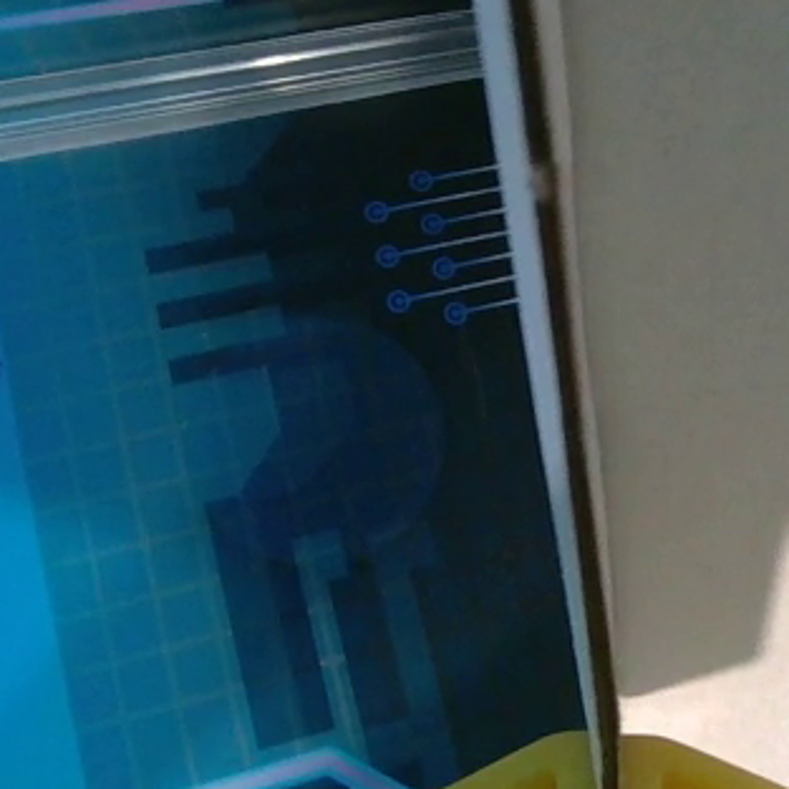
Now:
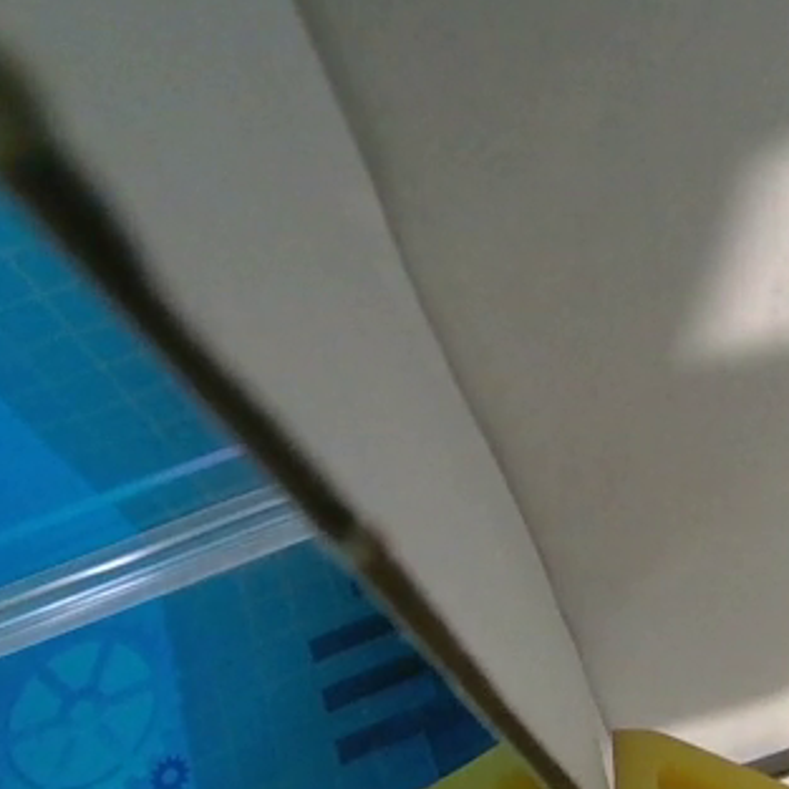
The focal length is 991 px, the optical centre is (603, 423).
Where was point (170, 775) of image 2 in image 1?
out of view
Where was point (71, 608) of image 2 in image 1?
out of view
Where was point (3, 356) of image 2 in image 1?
out of view
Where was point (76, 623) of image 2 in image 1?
out of view
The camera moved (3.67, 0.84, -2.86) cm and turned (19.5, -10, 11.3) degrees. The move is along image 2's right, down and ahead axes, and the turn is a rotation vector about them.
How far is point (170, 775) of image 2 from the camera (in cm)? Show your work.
In image 1: out of view, so can't triangulate
Estimated depth ≈ 73.9 cm
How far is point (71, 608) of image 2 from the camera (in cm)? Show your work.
In image 1: out of view, so can't triangulate
Estimated depth ≈ 80.0 cm
